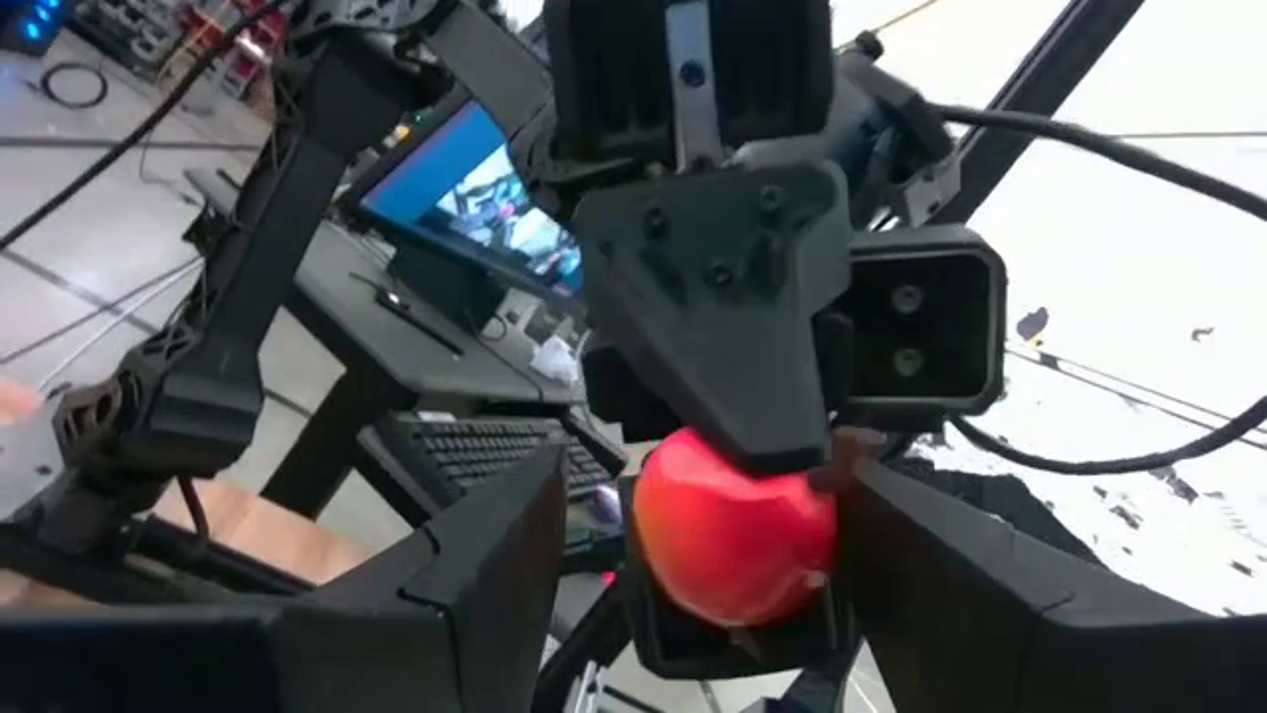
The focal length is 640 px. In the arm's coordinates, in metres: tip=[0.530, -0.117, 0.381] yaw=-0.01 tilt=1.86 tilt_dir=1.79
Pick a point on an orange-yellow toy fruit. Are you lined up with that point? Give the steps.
Orange-yellow toy fruit: at (737, 531)
Spot straight below the gripper: (698, 474)
Offset right in the image ~ 0.008 m
Offset up in the image ~ -0.014 m
Image right, in the arm's axes = (cos(yaw), sin(yaw)) = (cos(-0.01), sin(-0.01)) = (1.000, -0.010)
Image up, in the arm's axes = (-sin(yaw), cos(yaw)) = (0.010, 1.000)
Move = offset right * image right + offset up * image up = 0.008 * (1.000, -0.010) + (-0.014) * (0.010, 1.000) = (0.008, -0.014) m
Target = tip + move = (0.530, -0.117) + (0.008, -0.014) = (0.538, -0.131) m
Length of the move = sqrt(0.008**2 + (-0.014)**2) = 0.016 m
Lined up (within 0.02 m)? 0.016 < 0.02, so yes
